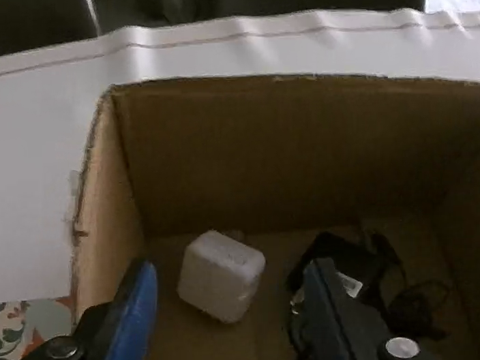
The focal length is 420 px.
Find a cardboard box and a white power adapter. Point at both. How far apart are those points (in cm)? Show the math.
Cardboard box: at (282, 160), depth ≈ 23.7 cm
White power adapter: at (221, 271), depth ≈ 23.7 cm
Offset across the image ≈ 7.3 cm
Depth offset = 23.7 - 23.7 = 0.0 cm
Total distance = √(offset across the image² + depth offset²) = √(7.3² + 0.0²) = 7.3 cm
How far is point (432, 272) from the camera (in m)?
0.278
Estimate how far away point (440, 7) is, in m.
1.926
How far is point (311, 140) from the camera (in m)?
0.226
